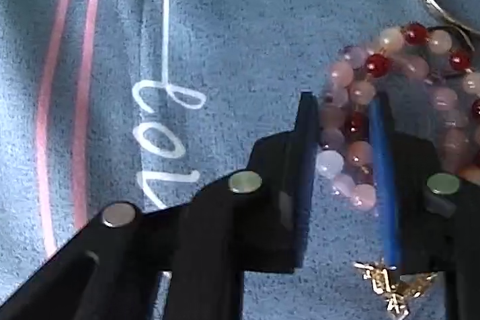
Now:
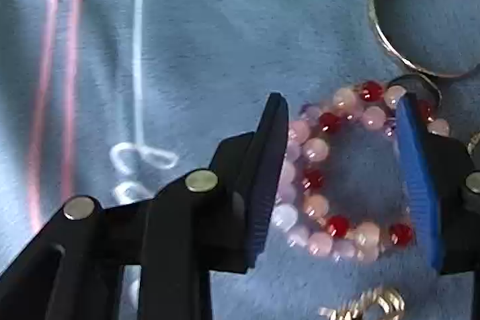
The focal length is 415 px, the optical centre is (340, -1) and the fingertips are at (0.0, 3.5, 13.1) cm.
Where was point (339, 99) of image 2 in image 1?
[384, 39]
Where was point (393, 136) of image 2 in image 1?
[431, 89]
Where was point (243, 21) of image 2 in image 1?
out of view
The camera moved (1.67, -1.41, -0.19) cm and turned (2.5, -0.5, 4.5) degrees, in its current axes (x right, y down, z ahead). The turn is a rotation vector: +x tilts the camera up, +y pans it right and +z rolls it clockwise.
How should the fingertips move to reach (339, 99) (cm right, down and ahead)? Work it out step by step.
Match in image 1: (384, 39)
Lens distortion: small
With the camera's turn undone = (384, 39) rotated by (-2.5, 0.5, -4.5) degrees = (392, 54)
Parallax in x = 392 − 339 = 53 px
Pixels from centre = 392 − 340 = 52 px
Depth = (focal length × move right − pixels from centre × move ahead) / parallax = (415 × 1.67 − 52 × (-0.19)) / 53 = (693.05 − (-9.88)) / 53 = 702.93 / 53 = 13.3 cm
Right of the camera = (x − centre x) × depth / focal length = (339 − 340) × 13.3 / 415 = 0.0 cm
Down from the camera = (y − centre y) × depth / focal length = (99 − (-1)) × 13.3 / 415 = 3.2 cm
Offset = (right, down, depth) − fingertips = (0.0, 3.2, 13.3) − (0.0, 3.5, 13.1) = (0.0, -0.3, 0.2) cm
Between the fingers? yes
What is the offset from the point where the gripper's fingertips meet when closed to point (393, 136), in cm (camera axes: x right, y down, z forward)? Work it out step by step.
Match in image 1: (431, 89)
Lens distortion: small
With the camera's turn undone = (431, 89) rotated by (-2.5, 0.5, -4.5) degrees = (443, 101)
Parallax in x = 443 − 393 = 50 px
Pixels from centre = 443 − 340 = 103 px
Depth = (focal length × move right − pixels from centre × move ahead) / parallax = (415 × 1.67 − 103 × (-0.19)) / 50 = (693.05 − (-19.57)) / 50 = 712.62 / 50 = 14.3 cm
Right of the camera ≈ 1.9 cm
Down from the camera ≈ 5.0 cm
Offset = (right, down, depth) − fingertips = (1.9, 5.0, 14.3) − (0.0, 3.5, 13.1) = (1.9, 1.5, 1.2) cm
Between the fingers? maybe
